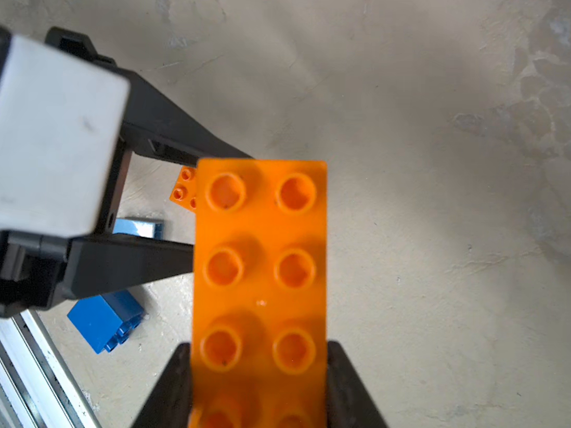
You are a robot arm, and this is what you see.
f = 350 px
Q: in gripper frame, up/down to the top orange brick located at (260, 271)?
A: up 28 millimeters
